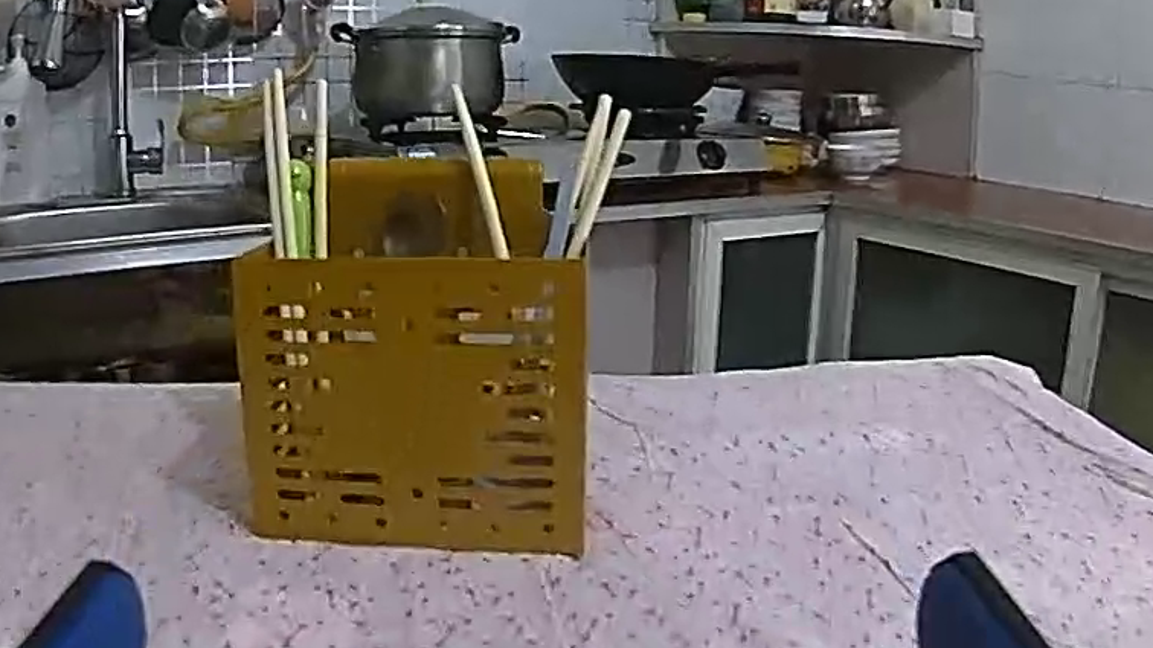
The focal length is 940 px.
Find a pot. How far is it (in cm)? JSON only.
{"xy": [417, 58], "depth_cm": 141.2}
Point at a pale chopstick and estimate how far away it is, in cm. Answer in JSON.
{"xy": [485, 189], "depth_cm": 44.0}
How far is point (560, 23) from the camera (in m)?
1.98
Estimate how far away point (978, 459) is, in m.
0.48
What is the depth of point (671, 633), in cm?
33.4
